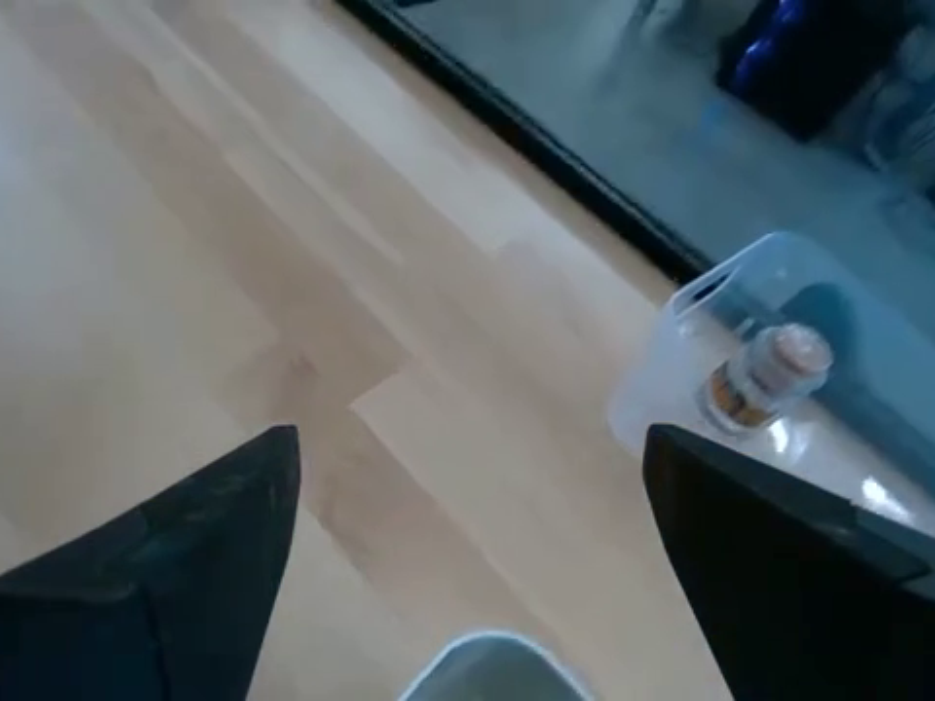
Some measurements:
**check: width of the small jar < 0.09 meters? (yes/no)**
Yes

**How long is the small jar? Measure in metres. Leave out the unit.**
0.071

